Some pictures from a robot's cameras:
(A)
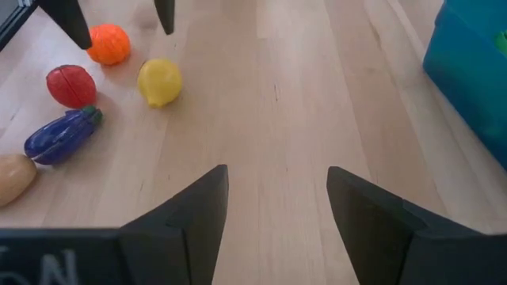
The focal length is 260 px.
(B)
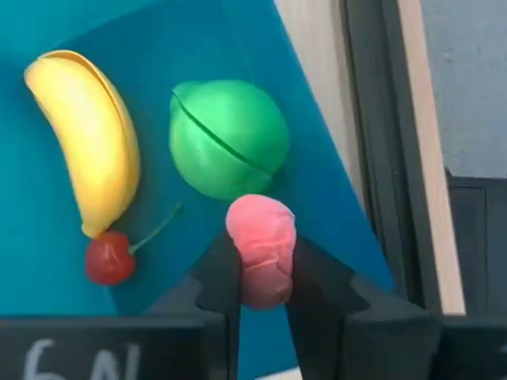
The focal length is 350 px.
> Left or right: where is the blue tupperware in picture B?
left
